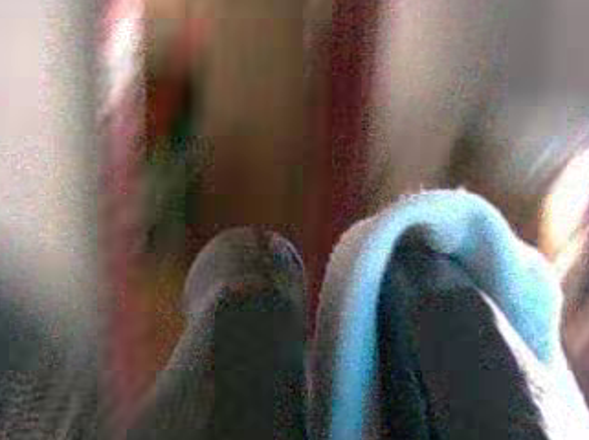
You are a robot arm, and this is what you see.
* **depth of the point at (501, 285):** 0.092 m
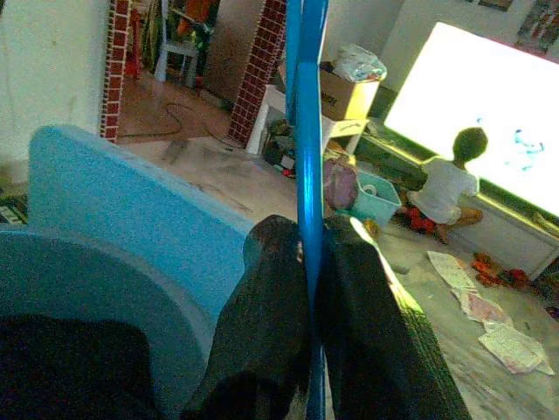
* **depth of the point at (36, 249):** 0.306 m
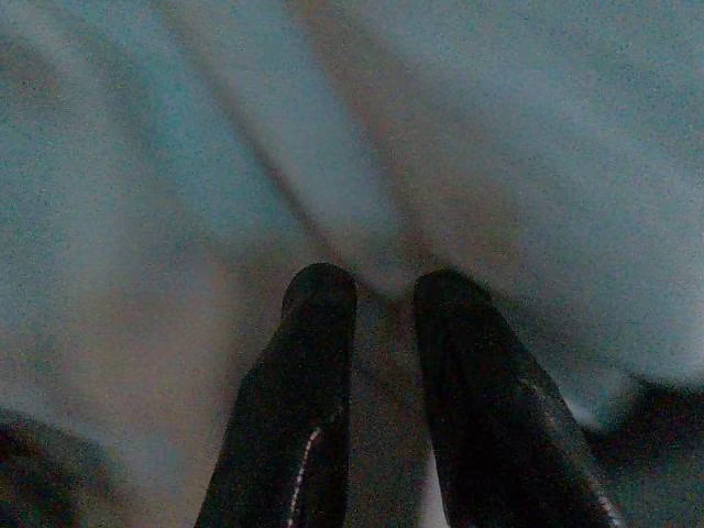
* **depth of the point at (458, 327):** 0.073 m
